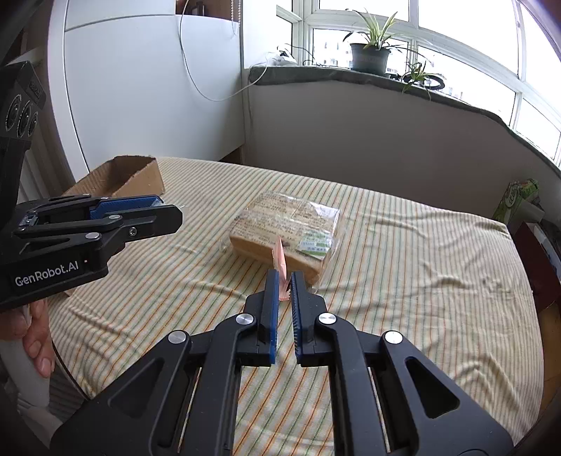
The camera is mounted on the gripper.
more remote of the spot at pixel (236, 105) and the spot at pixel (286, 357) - the spot at pixel (236, 105)
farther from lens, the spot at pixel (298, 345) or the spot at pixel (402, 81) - the spot at pixel (402, 81)
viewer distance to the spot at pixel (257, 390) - 12.7 centimeters
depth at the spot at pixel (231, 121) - 71.7 centimeters
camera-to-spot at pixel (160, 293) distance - 18.8 centimeters
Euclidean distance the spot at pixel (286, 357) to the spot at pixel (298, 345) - 10.3 centimeters
